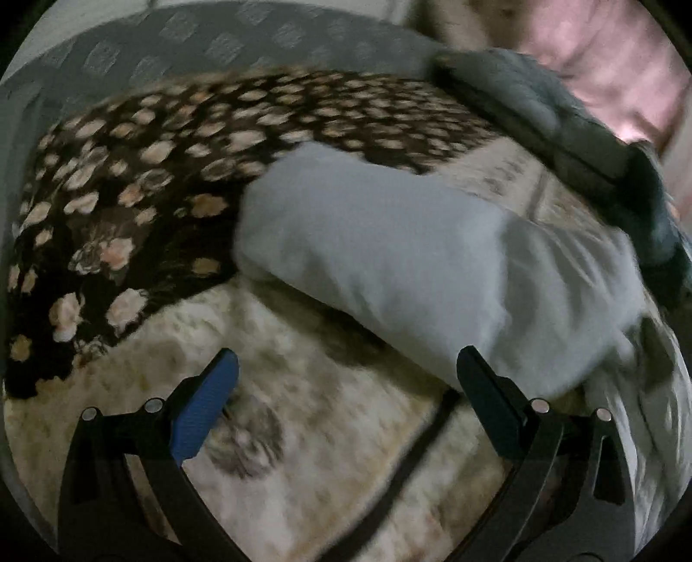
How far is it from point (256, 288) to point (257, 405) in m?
0.080

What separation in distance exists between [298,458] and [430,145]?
0.502 meters

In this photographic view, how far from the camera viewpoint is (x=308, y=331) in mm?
173

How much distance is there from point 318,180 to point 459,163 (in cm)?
36.9

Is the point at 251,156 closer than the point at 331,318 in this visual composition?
No

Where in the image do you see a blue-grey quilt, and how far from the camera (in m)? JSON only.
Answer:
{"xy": [541, 100], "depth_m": 0.641}

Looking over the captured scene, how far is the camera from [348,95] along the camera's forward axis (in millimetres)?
497

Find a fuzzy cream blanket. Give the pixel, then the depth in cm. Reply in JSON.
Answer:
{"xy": [303, 432], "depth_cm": 13.2}

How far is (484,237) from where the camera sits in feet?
0.533

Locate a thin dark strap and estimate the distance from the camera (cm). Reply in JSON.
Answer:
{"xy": [411, 467], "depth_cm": 13.2}

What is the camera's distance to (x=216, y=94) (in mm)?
368

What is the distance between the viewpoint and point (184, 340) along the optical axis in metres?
0.139

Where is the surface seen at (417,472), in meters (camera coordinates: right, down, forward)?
(0.045, 0.122, 0.130)

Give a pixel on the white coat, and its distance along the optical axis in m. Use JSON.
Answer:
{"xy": [411, 260], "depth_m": 0.145}

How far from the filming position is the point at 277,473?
112 mm

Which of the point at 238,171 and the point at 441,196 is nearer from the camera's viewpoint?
the point at 441,196

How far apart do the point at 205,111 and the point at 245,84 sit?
0.533ft

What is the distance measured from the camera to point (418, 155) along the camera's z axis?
393 mm

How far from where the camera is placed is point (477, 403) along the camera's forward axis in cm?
8.2

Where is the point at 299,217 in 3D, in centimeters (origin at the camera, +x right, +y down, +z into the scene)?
(-2.7, -3.5, 15.3)

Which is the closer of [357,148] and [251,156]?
[251,156]
